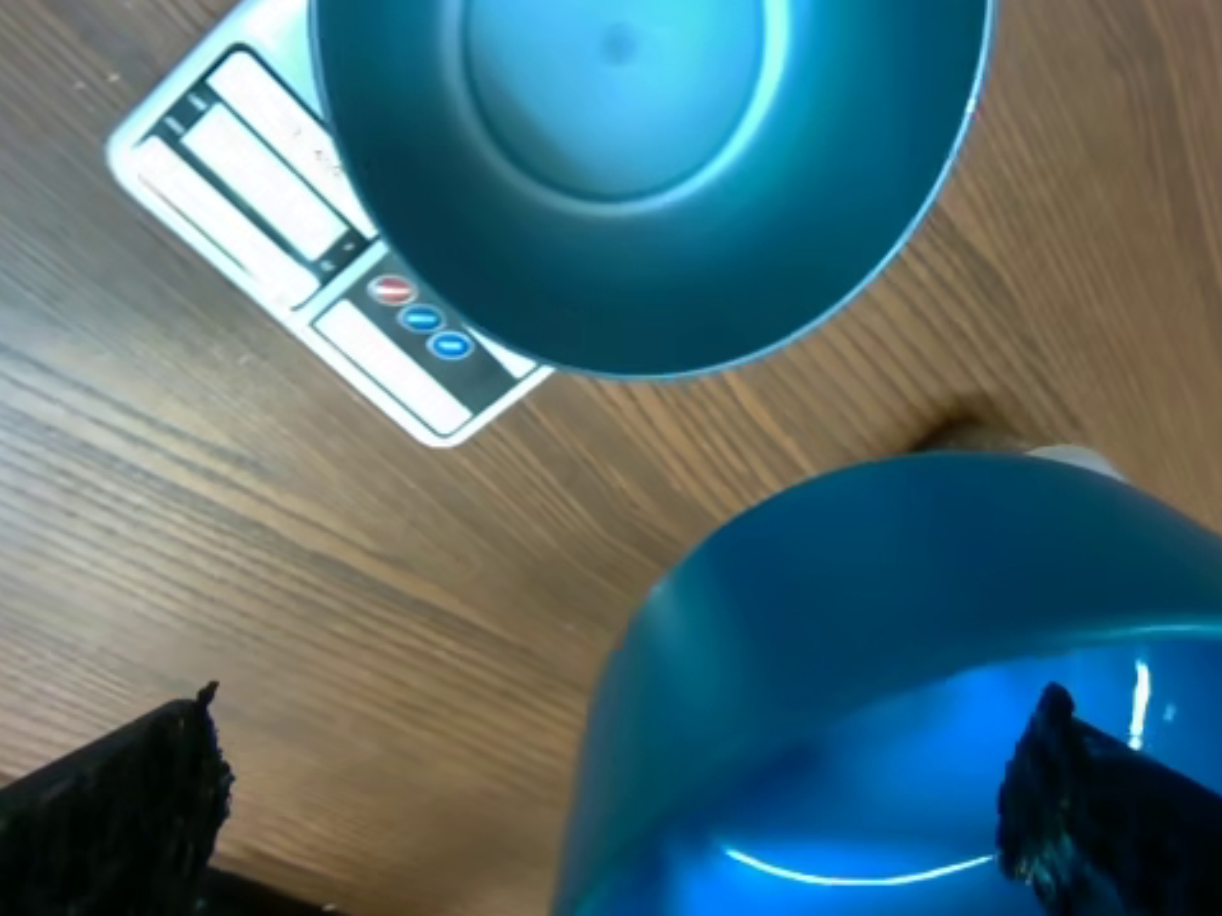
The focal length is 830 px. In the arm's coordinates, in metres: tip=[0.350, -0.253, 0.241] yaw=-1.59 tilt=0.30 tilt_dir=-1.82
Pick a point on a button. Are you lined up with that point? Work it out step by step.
Button: pixel (450, 353)
Spot straight below the gripper: (465, 319)
Error right in the picture ≈ 0.000 m
Error up in the picture ≈ -0.043 m
Picture right, in the arm's axes = (cos(yaw), sin(yaw)) = (cos(-1.59), sin(-1.59)) = (-0.019, -1.000)
Picture up, in the arm's axes = (-sin(yaw), cos(yaw)) = (1.000, -0.019)
Move = error right × picture right + error up × picture up = 0.000 × (-0.019, -1.000) + (-0.043) × (1.000, -0.019) = (-0.043, 0.001) m
Target = tip + move = (0.350, -0.253) + (-0.043, 0.001) = (0.307, -0.252) m
Distance to move = √((-0.043)² + 0.001²) = 0.043 m
Lined up (within 0.02 m)? 0.043 ≥ 0.02, so no
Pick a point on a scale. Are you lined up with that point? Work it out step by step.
Scale: pixel (223, 154)
Spot straight below the gripper: (465, 319)
Error right in the picture ≈ -0.063 m
Error up in the picture ≈ 0.030 m
Picture right, in the arm's axes = (cos(yaw), sin(yaw)) = (cos(-1.59), sin(-1.59)) = (-0.019, -1.000)
Picture up, in the arm's axes = (-sin(yaw), cos(yaw)) = (1.000, -0.019)
Move = error right × picture right + error up × picture up = -0.063 × (-0.019, -1.000) + 0.030 × (1.000, -0.019) = (0.031, 0.062) m
Target = tip + move = (0.350, -0.253) + (0.031, 0.062) = (0.381, -0.191) m
Distance to move = √(0.031² + 0.062²) = 0.069 m
Lined up (within 0.02 m)? 0.069 ≥ 0.02, so no
